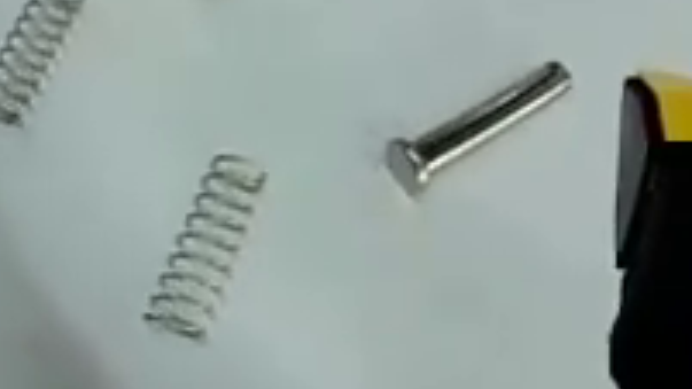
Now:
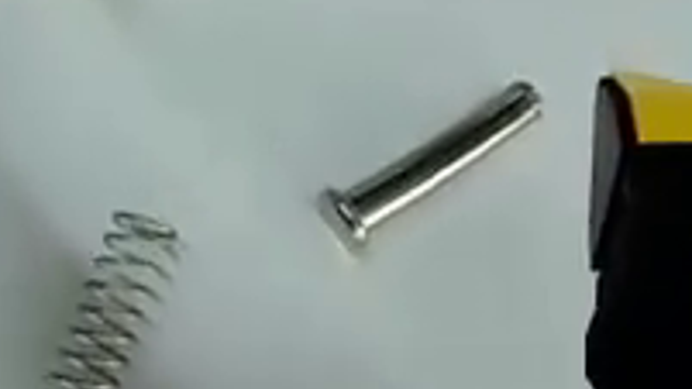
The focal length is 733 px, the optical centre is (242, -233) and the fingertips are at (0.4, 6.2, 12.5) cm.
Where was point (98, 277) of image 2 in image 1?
[198, 210]
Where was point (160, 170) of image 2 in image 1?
[247, 128]
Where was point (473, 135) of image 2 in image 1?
[519, 98]
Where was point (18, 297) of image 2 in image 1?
[122, 233]
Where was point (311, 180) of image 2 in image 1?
[381, 133]
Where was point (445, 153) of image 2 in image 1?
[497, 111]
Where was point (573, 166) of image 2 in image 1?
[601, 160]
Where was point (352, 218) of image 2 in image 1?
[418, 163]
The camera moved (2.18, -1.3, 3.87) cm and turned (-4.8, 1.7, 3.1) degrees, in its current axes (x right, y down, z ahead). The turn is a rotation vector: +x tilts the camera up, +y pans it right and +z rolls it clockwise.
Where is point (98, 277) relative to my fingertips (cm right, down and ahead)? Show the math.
In image 1: (198, 210)
Lens distortion: too large to triangulate
Depth by eye ≈ 13.7 cm
Right of the camera ≈ -3.3 cm
Down from the camera ≈ 11.8 cm
Offset = (right, down, depth) - fingertips = (-3.3, 11.8, 13.7) - (0.4, 6.2, 12.5) = (-3.7, 5.6, 1.2) cm
Would closing now pinch that exact spot? no
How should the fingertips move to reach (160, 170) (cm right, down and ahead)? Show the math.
In image 1: (247, 128)
Lens distortion: too large to triangulate
Depth by eye ≈ 15.9 cm
Right of the camera ≈ -2.0 cm
Down from the camera ≈ 9.9 cm
Offset = (right, down, depth) - fingertips = (-2.0, 9.9, 15.9) - (0.4, 6.2, 12.5) = (-2.4, 3.7, 3.4) cm
Would closing now pinch that exact spot? no
